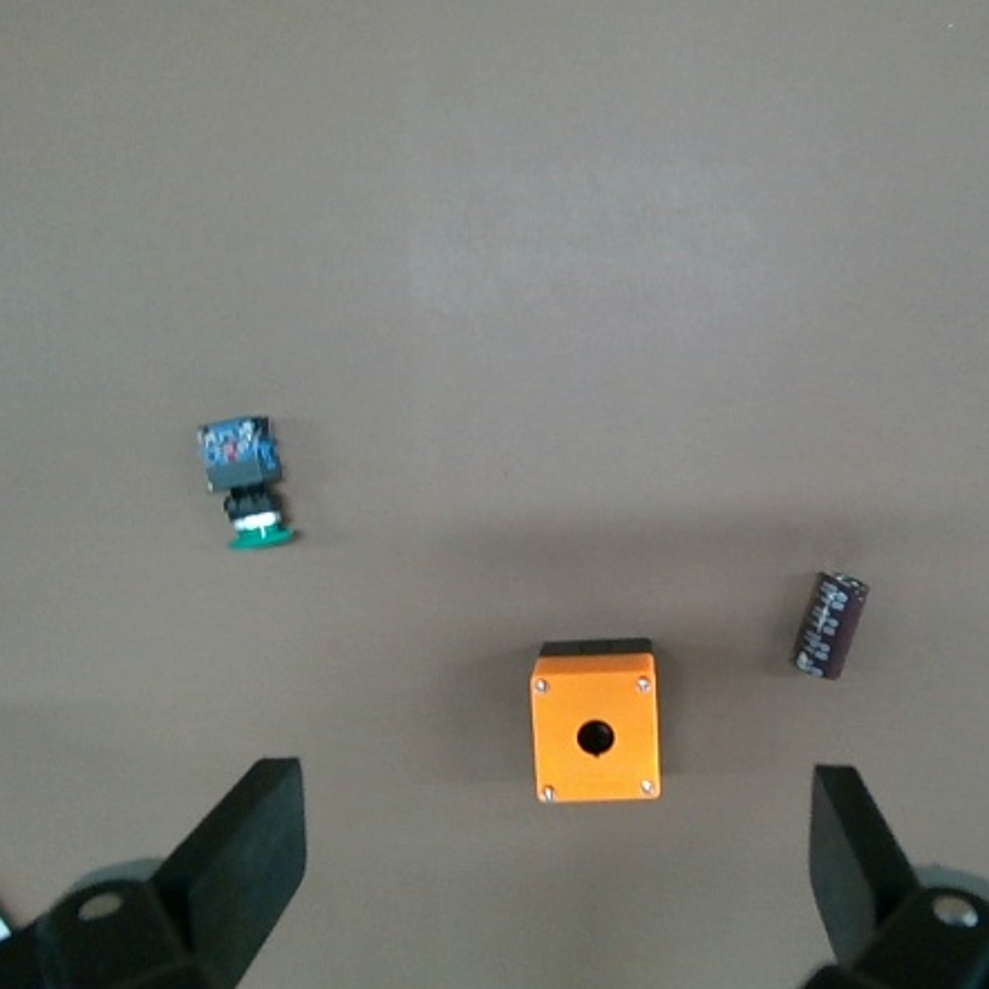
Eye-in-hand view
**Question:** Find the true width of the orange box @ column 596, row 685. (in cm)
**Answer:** Around 7.2 cm across.

